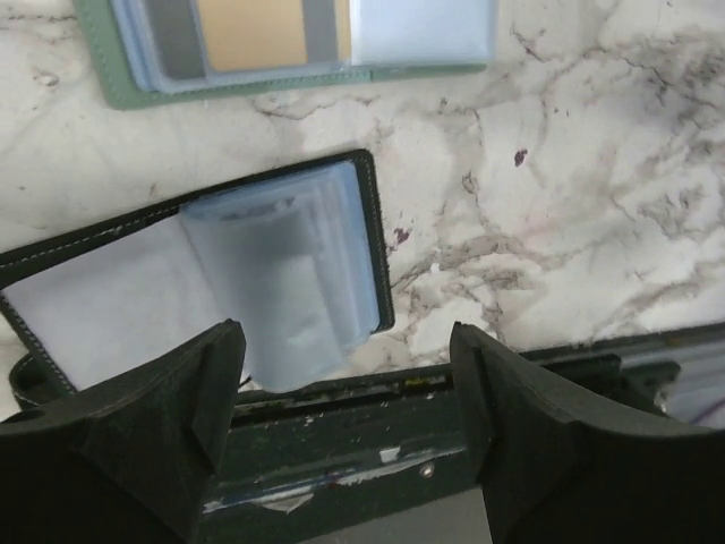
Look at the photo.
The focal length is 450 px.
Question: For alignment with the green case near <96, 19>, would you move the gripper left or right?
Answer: Left, I think.

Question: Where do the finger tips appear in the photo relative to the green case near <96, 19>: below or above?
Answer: The finger tips appear below the green case near <96, 19> in the photo.

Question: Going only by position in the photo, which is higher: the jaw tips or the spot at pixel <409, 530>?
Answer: In the photo, the jaw tips appear higher than the spot at pixel <409, 530>.

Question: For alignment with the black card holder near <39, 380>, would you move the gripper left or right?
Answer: Left, I think.

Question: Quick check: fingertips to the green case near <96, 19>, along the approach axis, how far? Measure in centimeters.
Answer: About 7.0cm along the axis.

